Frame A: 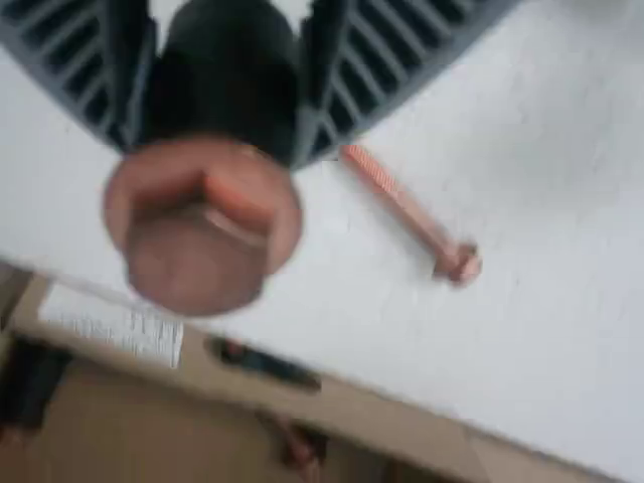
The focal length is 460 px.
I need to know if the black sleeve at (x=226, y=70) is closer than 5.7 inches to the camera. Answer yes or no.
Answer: Yes.
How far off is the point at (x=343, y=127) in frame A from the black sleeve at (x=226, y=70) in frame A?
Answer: The black sleeve at (x=226, y=70) in frame A and the point at (x=343, y=127) in frame A sit about 0.9 inches from each other.
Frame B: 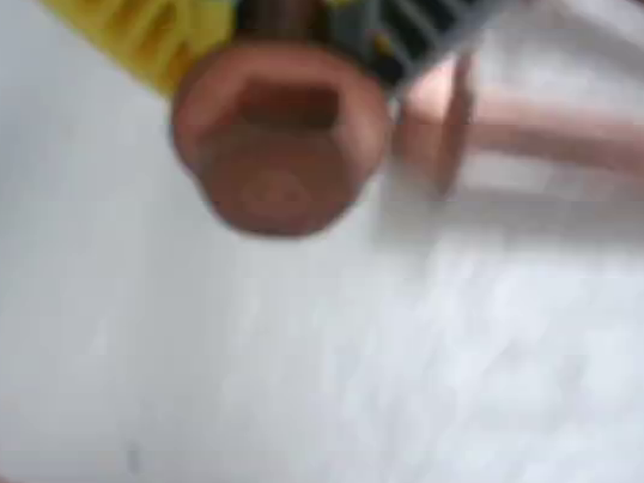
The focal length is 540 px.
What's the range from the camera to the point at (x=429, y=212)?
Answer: The camera's distance to the point at (x=429, y=212) comes out to 6.3 inches.
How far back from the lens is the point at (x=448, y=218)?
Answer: In this image, the depth of the point at (x=448, y=218) is roughly 6.4 inches.
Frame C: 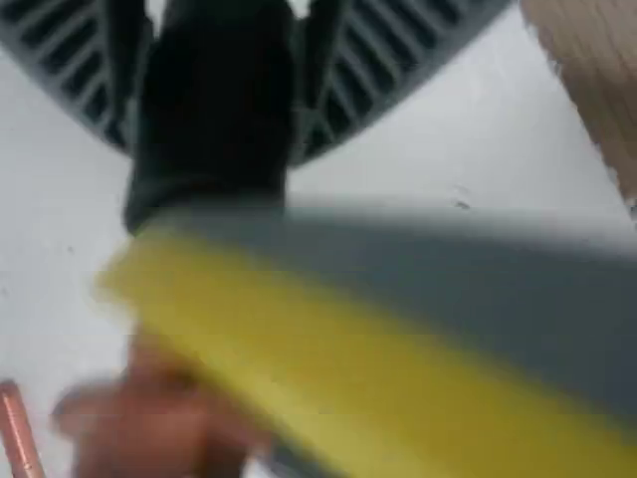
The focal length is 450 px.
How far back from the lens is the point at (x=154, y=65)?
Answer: From the viewpoint of this photo, the point at (x=154, y=65) is 3.1 inches away.
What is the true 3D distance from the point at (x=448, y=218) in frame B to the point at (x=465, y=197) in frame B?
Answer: The point at (x=465, y=197) in frame B lies at a distance from the point at (x=448, y=218) in frame B of about 0.3 inches.
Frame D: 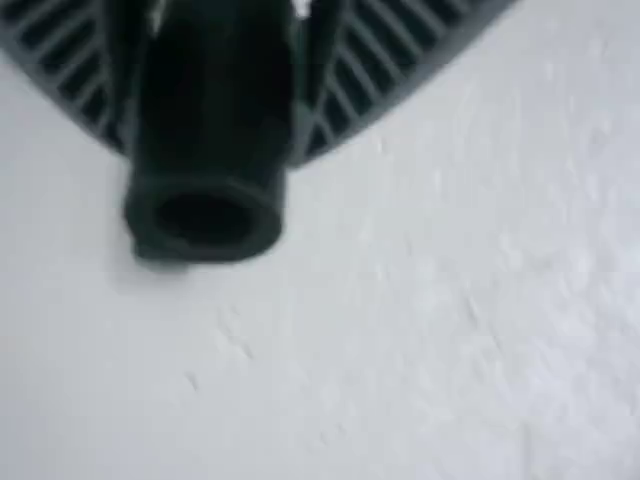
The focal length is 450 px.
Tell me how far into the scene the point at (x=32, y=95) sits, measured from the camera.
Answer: The point at (x=32, y=95) sits 9.8 inches from the camera.
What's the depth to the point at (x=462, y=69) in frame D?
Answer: In camera coordinates, the point at (x=462, y=69) in frame D has a depth of 9.9 inches.
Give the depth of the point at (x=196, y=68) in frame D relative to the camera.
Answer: The point at (x=196, y=68) in frame D appears at a camera distance of 3.2 inches.
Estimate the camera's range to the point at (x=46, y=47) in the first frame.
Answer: Measured from the camera, the point at (x=46, y=47) in the first frame is 2.8 inches away.
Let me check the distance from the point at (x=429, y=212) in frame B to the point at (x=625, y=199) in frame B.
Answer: The straight-line distance between the point at (x=429, y=212) in frame B and the point at (x=625, y=199) in frame B is 2.2 inches.
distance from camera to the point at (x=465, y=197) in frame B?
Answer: In camera coordinates, the point at (x=465, y=197) in frame B has a depth of 6.2 inches.
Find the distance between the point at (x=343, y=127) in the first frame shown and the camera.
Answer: From the lens, the point at (x=343, y=127) in the first frame shown is about 3.4 inches away.
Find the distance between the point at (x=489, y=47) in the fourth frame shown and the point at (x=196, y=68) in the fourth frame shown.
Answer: Straight-line distance, the point at (x=489, y=47) in the fourth frame shown to the point at (x=196, y=68) in the fourth frame shown: 8.6 inches.
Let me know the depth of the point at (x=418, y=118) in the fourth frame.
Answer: The range from the camera to the point at (x=418, y=118) in the fourth frame is 10.0 inches.
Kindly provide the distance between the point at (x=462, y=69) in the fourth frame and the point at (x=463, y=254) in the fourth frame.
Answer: The point at (x=463, y=254) in the fourth frame lies at a distance from the point at (x=462, y=69) in the fourth frame of about 4.1 inches.
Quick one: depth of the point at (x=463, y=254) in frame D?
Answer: The distance from the camera to the point at (x=463, y=254) in frame D is 10.4 inches.
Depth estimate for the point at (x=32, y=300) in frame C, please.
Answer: From where the picture was taken, the point at (x=32, y=300) in frame C is about 9.9 inches away.
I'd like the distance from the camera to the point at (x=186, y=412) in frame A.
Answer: Along the camera's viewing axis, the point at (x=186, y=412) in frame A is 12.3 inches out.
